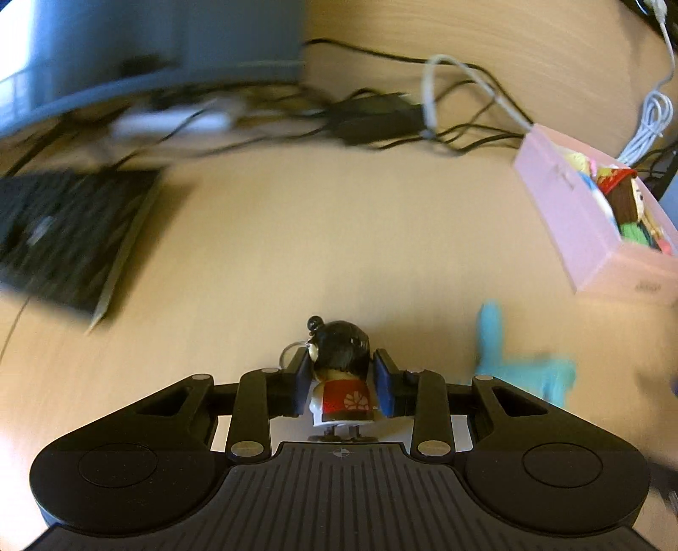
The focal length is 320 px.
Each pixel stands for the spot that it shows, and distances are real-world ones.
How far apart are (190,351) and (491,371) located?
0.566 ft

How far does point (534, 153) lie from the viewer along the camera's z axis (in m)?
0.29

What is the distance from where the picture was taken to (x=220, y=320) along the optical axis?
17.8 cm

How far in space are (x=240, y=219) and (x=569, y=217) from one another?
28.4 cm

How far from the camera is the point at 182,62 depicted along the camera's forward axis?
182mm

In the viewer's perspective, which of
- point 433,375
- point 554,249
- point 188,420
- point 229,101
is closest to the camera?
point 188,420

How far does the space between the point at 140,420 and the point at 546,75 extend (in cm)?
47.9

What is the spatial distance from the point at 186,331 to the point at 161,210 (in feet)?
0.40

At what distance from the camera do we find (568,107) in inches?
12.01

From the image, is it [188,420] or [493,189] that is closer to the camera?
[188,420]

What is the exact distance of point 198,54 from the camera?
0.589ft

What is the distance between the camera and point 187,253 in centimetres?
20.5

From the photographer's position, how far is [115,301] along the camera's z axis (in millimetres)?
174

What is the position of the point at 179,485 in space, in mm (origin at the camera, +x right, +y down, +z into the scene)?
(-33, 39, 47)

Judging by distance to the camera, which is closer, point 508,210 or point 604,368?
point 604,368

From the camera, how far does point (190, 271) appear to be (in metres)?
0.20

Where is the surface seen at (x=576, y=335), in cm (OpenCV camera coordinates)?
(17.4, 3.9, 19.4)
